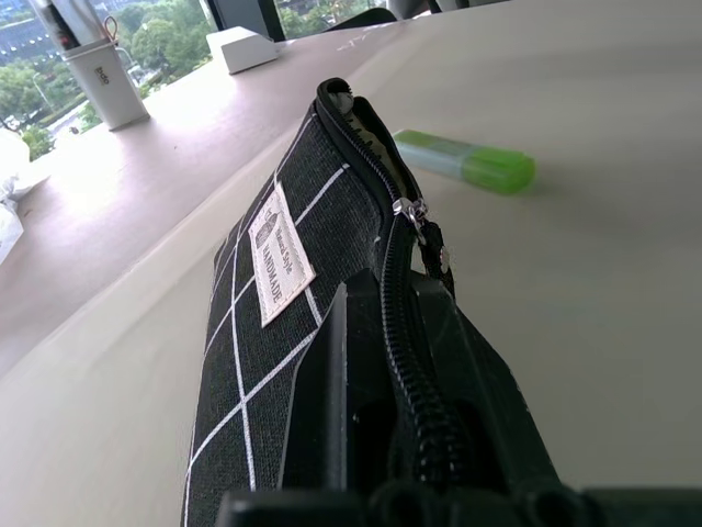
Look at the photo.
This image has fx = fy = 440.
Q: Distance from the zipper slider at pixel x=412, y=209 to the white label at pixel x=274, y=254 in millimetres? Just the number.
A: 67
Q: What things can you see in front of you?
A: I can see a black checked pouch with a zipper, a green highlighter, a white cup holding pens and scissors, a small white object, and a window with trees outside.
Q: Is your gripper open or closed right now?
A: Mostly closed, around the zipper edge
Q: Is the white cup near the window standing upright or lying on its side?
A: The white cup is standing upright.
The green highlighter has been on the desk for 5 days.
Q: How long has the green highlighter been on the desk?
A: 5 days
